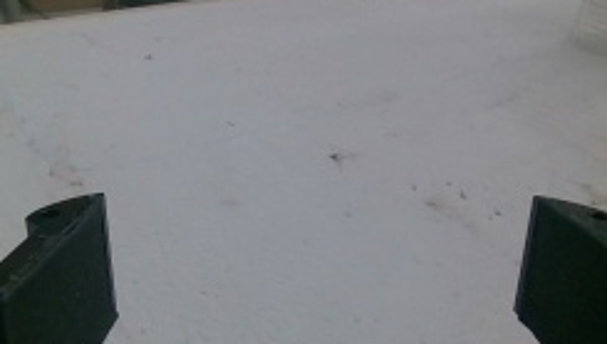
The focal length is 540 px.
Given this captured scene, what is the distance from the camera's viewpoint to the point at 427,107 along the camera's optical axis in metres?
0.32

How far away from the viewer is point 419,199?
0.23m

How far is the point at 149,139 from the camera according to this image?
256mm

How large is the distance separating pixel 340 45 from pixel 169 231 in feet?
0.81

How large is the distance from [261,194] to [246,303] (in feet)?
0.21

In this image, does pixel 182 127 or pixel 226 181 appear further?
pixel 182 127

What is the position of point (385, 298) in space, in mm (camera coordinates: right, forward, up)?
(27, 180, -43)

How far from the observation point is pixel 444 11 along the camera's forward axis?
0.52 meters

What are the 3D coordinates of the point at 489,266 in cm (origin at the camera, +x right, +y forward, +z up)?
(6.8, 20.0, -3.5)

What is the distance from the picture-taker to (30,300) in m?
0.07

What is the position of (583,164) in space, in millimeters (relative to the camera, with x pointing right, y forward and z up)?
(139, 278, 3)

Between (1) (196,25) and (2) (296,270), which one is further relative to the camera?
(1) (196,25)

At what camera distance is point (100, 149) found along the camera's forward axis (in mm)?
244

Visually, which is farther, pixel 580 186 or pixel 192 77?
pixel 192 77

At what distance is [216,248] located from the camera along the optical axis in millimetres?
193

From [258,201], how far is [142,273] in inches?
2.42

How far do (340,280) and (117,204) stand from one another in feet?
0.31

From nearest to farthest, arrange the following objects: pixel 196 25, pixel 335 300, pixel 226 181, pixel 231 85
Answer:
pixel 335 300
pixel 226 181
pixel 231 85
pixel 196 25

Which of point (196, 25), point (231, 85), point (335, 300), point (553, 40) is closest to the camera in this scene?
point (335, 300)

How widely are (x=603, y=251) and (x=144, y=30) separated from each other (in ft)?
1.19

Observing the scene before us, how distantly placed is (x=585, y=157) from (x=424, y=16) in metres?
0.25

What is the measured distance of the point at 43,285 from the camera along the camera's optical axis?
0.228 ft

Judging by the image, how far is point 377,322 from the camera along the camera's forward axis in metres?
0.17
